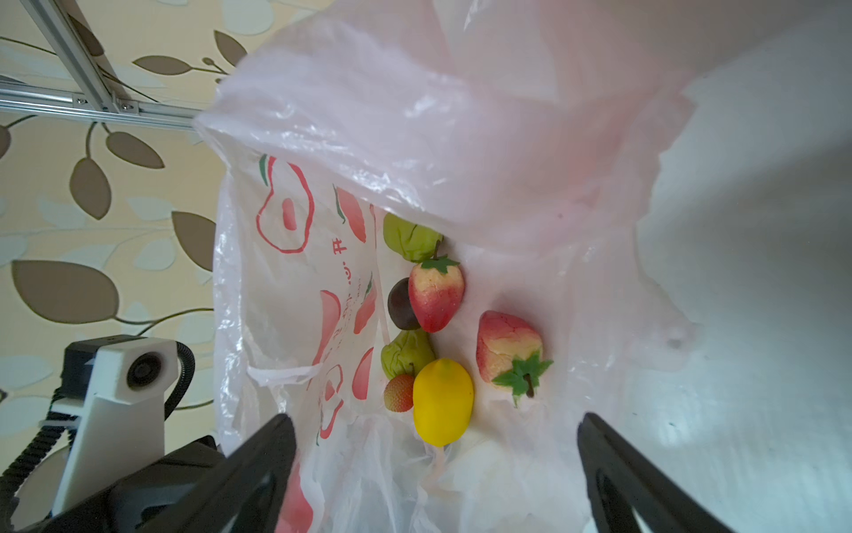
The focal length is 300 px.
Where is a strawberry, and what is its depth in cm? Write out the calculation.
Position in the image: (436, 280)
Endpoints: (428, 259), (446, 325)
Size in the image = sqrt((446 - 428)^2 + (325 - 259)^2) = 68 px
True size ≈ 6.7 cm
Depth = focal length * true size / size in the image = 300 * 6.7 / 68 = 29.6 cm
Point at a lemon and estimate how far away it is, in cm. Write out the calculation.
Position in the image: (442, 383)
Endpoints: (413, 402), (473, 402)
Size in the image = 473 - 413 = 60 px
True size ≈ 6.1 cm
Depth = focal length * true size / size in the image = 300 * 6.1 / 60 = 30.5 cm
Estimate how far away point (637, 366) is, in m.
0.175
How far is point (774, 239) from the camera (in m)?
0.125
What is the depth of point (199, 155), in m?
0.664
